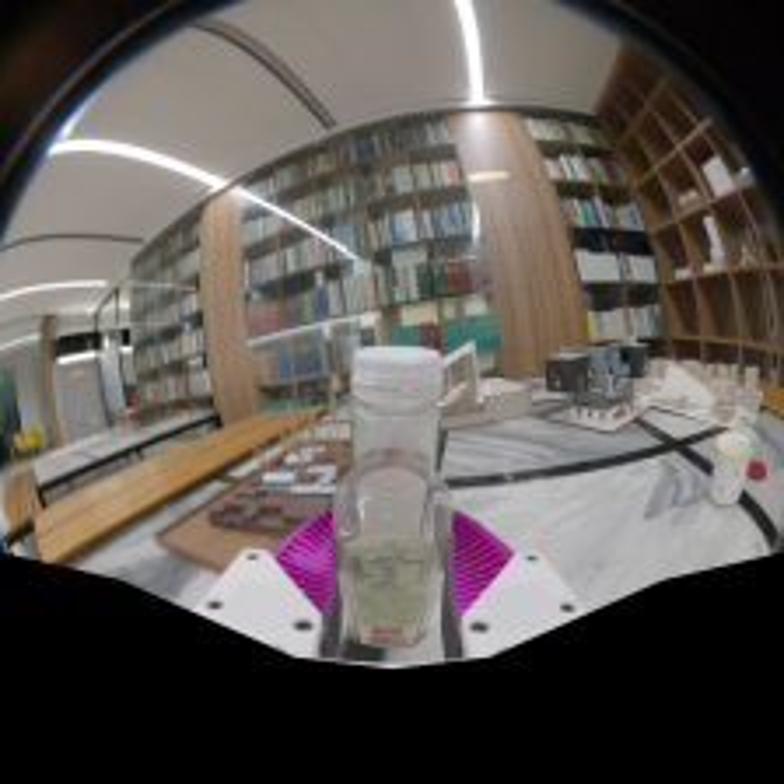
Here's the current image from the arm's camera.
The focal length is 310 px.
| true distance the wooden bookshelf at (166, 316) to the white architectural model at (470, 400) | 389.6 cm. |
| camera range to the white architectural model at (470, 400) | 92.2 cm. |
